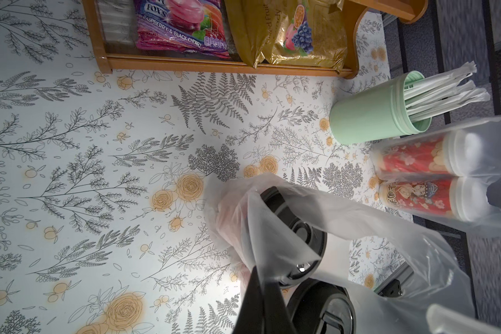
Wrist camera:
Tool tip moves 25 inches along its heading. Still short of the green straw cup afterwards? Yes or no?

No.

The green straw cup sideways from the fingers: how far? (in inches) Answer in a sentence.

Centering the tool tip on the green straw cup calls for a sideways translation of 8.4 inches right.

